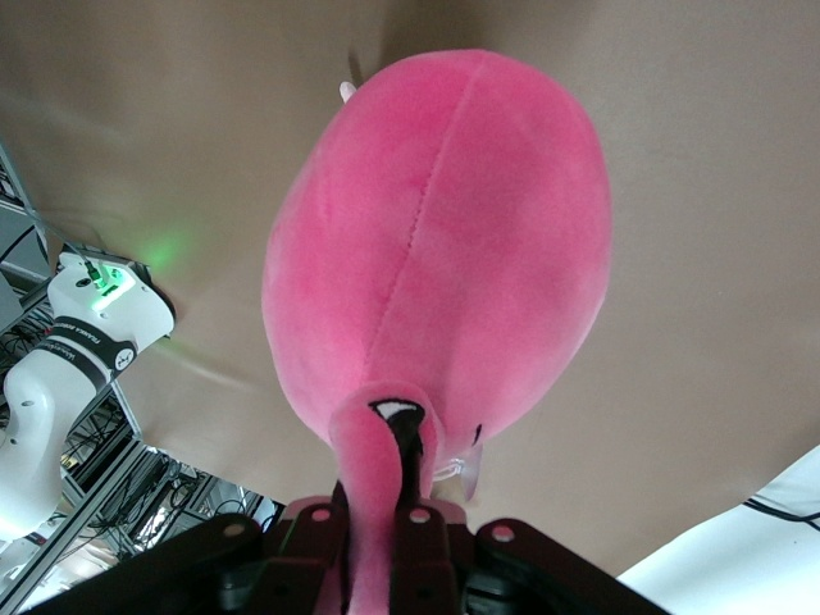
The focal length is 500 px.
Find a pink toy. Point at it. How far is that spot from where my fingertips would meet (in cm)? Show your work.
Where the fingertips would meet: at (382, 500), depth ~ 16.4 cm
Pink toy: at (437, 265), depth ~ 15.3 cm
Forward = object depth - fingertip depth = 15.3 - 16.4 = -1.1 cm
Right of the fingertips ~ 1.8 cm
Down from the fingertips ~ -7.7 cm
Distance = sqrt(forward**2 + right**2 + down**2) = sqrt((-1.1)**2 + 1.8**2 + (-7.7)**2) = 8.0 cm
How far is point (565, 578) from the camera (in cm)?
9.5
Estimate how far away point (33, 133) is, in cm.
66.9
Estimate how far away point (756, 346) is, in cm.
53.6
